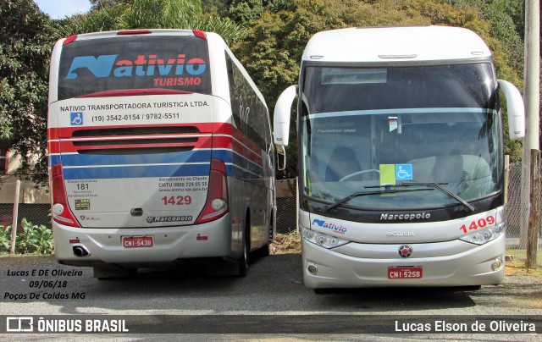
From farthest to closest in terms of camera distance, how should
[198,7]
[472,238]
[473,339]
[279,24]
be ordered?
1. [279,24]
2. [198,7]
3. [472,238]
4. [473,339]

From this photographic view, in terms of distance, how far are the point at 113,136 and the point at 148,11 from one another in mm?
11545

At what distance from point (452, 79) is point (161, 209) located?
4.31m

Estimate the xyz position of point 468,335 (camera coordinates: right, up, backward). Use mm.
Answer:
(2049, -1706, -6906)

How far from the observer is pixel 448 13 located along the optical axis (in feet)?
91.7

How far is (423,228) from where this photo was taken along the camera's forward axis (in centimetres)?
788

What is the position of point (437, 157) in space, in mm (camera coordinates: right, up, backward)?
(2042, 161, -8180)

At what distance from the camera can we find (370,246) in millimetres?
7910

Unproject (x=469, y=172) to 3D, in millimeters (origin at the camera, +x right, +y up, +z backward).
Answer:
(2418, -15, -8117)

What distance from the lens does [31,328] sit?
7.80 meters

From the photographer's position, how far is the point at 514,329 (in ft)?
23.4

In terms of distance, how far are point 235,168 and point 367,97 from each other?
257cm

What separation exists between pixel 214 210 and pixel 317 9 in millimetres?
18237

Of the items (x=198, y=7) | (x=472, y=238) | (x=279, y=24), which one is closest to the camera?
(x=472, y=238)

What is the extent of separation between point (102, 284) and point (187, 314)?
11.9 feet

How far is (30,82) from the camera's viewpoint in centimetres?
1758

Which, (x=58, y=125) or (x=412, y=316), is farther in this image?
(x=58, y=125)

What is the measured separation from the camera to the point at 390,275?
25.9ft

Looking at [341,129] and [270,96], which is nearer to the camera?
[341,129]

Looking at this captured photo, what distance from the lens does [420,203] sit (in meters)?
7.98

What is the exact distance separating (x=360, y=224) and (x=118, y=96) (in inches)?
154

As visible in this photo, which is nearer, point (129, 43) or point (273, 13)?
point (129, 43)

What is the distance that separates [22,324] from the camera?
7918mm
